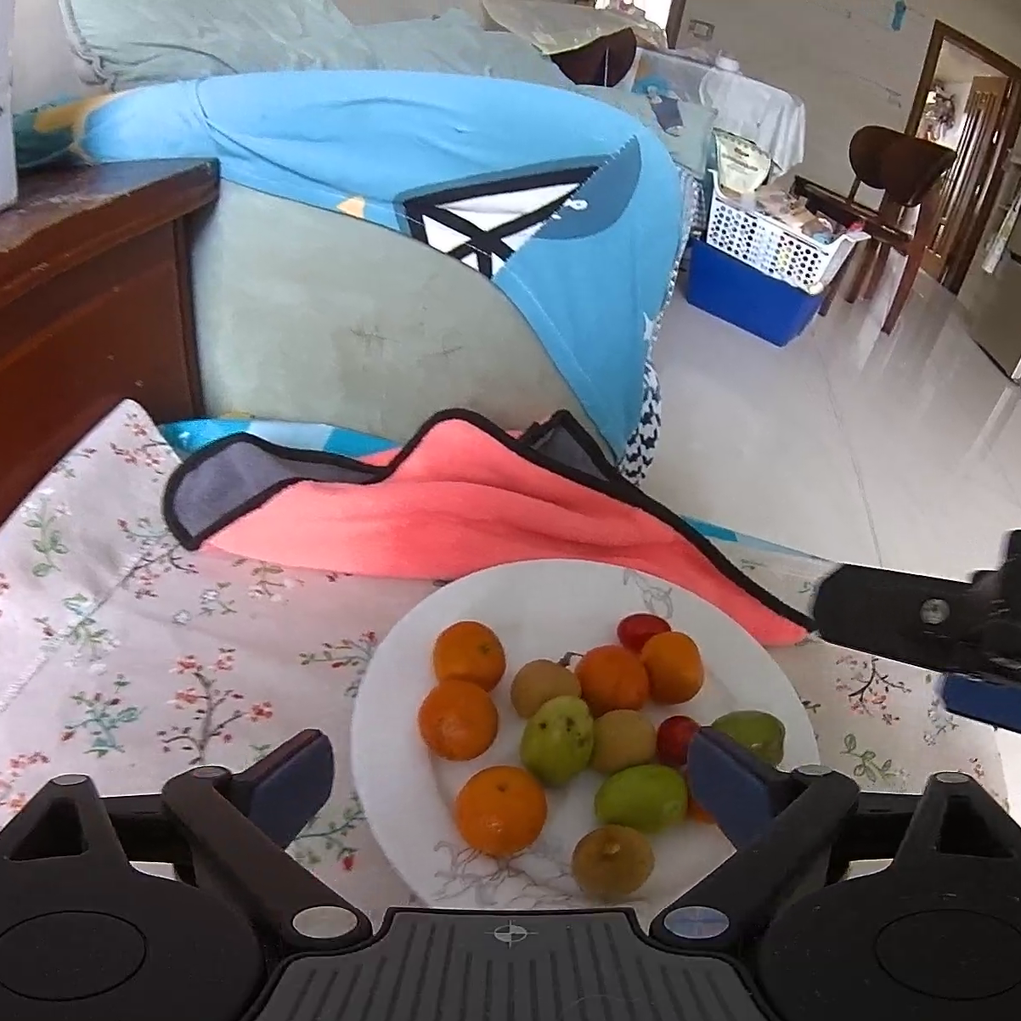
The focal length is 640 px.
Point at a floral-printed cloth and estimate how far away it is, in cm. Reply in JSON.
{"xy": [103, 651], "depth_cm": 26.4}
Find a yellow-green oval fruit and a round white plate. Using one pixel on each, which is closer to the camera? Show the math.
Yellow-green oval fruit: pixel (627, 739), depth ~ 24.8 cm
Round white plate: pixel (546, 608), depth ~ 31.6 cm
Compare the depths: 24.8 < 31.6
Closer: yellow-green oval fruit
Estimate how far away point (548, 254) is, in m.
0.318
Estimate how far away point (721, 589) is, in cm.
33.7
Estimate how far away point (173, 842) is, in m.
0.082
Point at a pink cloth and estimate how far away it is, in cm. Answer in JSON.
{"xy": [461, 505], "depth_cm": 32.7}
